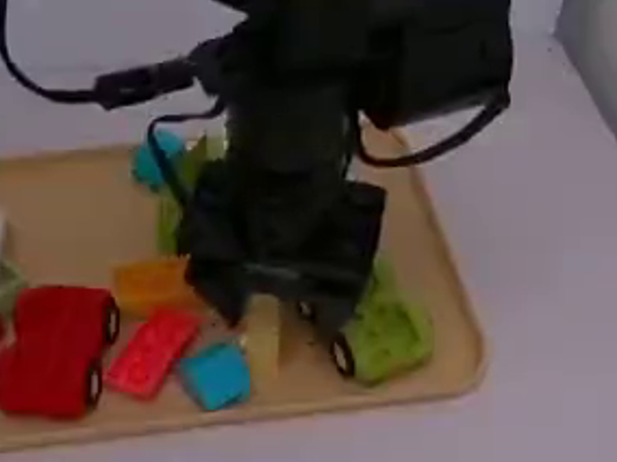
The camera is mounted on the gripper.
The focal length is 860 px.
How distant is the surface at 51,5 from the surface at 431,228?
Roughly 379 millimeters.
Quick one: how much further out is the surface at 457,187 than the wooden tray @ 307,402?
Just about 158 millimeters.
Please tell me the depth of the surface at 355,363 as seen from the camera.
507 millimeters, roughly.
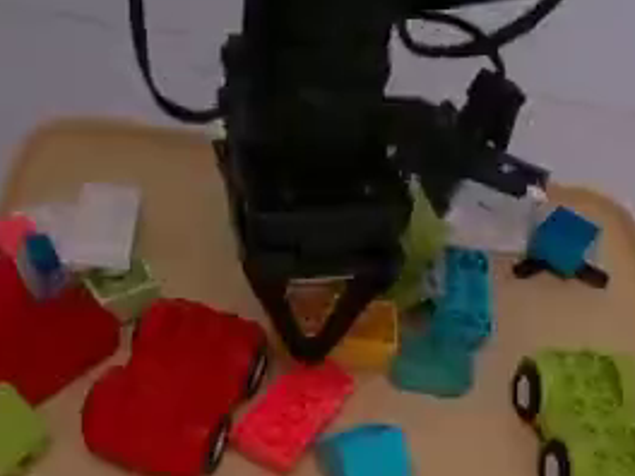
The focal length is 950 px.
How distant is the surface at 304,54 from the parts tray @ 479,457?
Roughly 214 millimeters.
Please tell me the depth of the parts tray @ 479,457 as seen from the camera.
447 millimeters, roughly.
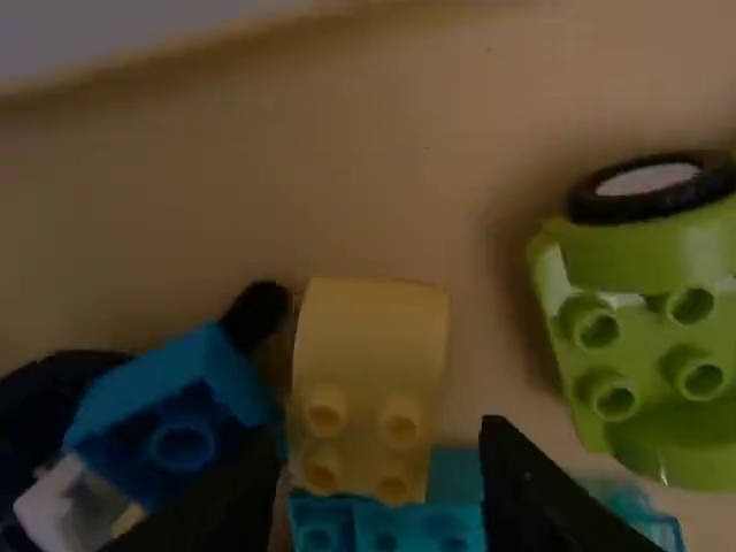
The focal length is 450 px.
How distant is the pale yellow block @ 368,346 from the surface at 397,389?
Roughly 11 millimeters.
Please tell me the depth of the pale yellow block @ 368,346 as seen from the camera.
92 millimeters, roughly.
